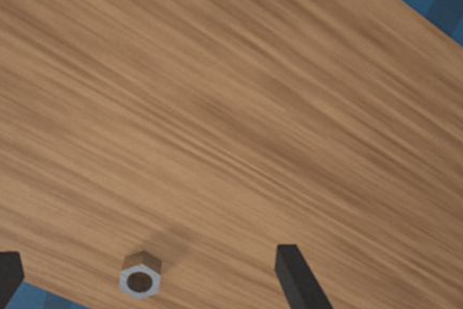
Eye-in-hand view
From the end effector fingertips to point (452, 165) it is 15 centimeters.
The forward distance from the fingertips along the gripper's pointing direction to the nut at (137, 282) is 4 centimeters.
Projected onto the approach axis, the distance from the fingertips to point (262, 277) comes to 5 centimeters.
Seen from the hand camera, aiming at the nut at (137, 282) calls for a shift down.
Lining my fingers up with point (262, 277) takes a sideways move of 5 centimeters right.
From the hand's current position, the nut at (137, 282) is to the left.
